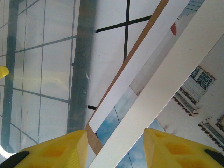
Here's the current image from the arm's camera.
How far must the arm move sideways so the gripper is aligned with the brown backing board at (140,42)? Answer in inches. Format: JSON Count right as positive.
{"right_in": 1.0}
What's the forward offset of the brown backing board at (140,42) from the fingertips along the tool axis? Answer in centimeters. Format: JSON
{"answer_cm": 7.5}
